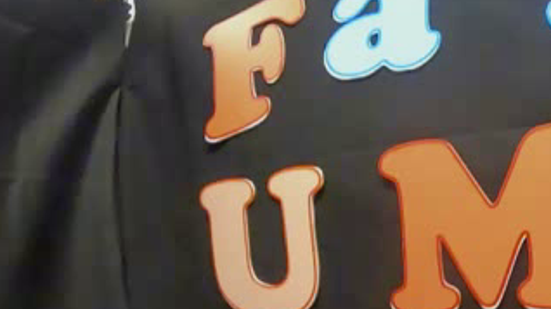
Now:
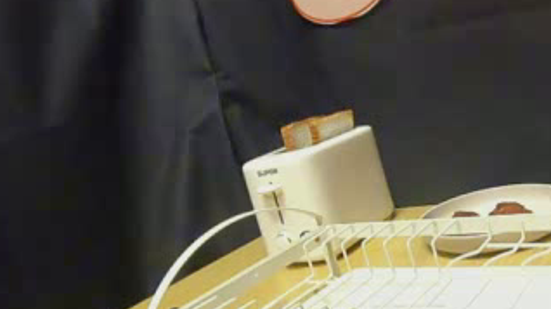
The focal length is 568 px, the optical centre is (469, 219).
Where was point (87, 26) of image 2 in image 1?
[13, 252]
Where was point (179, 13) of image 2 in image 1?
[105, 254]
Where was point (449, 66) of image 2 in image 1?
out of view
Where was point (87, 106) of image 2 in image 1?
out of view
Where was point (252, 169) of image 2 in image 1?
out of view
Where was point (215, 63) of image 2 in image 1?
out of view
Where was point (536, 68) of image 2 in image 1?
out of view
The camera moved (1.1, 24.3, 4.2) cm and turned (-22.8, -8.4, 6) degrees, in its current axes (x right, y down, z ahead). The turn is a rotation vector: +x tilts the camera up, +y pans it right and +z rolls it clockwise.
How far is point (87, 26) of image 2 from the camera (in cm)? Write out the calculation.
Same point in image 1: (13, 252)
Lens distortion: too large to triangulate
Estimated depth ≈ 87.7 cm
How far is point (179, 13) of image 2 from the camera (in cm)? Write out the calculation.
Same point in image 1: (105, 254)
Lens distortion: too large to triangulate
Estimated depth ≈ 103.2 cm
